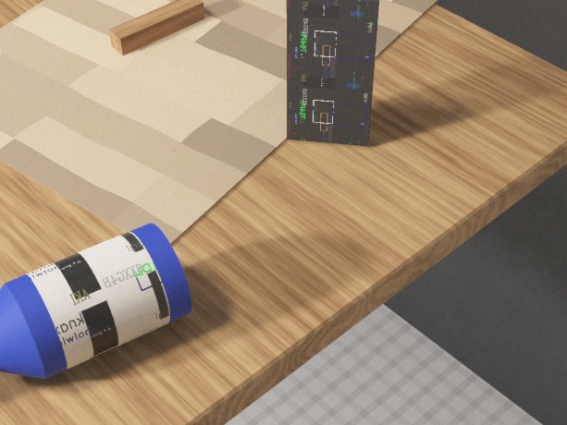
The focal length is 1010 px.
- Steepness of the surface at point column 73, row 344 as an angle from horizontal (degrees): 77
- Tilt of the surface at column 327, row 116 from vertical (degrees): 0
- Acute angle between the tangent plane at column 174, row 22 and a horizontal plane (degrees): 90
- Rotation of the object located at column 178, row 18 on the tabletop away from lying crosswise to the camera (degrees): 39
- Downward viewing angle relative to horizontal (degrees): 45
